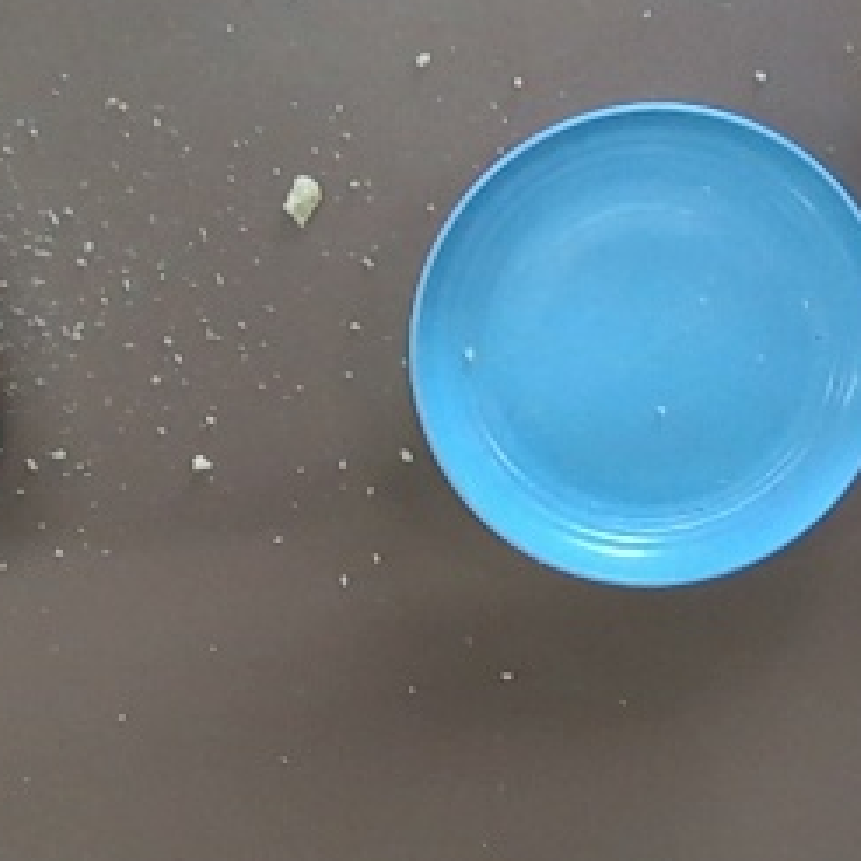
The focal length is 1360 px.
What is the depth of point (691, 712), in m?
0.608
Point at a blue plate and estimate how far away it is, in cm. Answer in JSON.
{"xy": [652, 355], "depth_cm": 56.8}
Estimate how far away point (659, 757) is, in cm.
61.2
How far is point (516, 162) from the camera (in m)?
0.534
